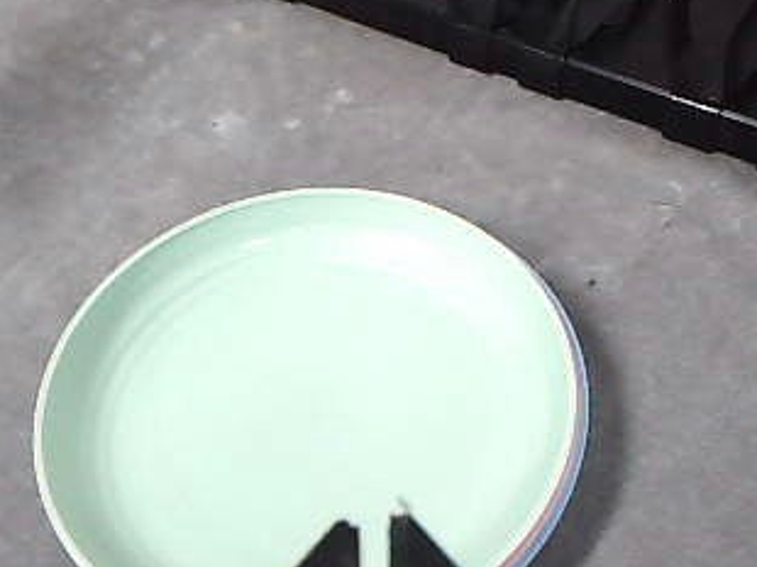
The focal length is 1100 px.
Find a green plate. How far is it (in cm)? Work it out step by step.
Position in the image: (313, 358)
Opposite edges: (35, 425), (584, 425)
Apparent size = 584 - 35 = 549 px
True size ≈ 21.0 cm
Distance = focal length * true size / apparent size = 1100 * 21.0 / 549 = 42.1 cm
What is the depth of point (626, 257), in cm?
46.5
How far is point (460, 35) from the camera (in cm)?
53.7
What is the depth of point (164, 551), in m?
0.41
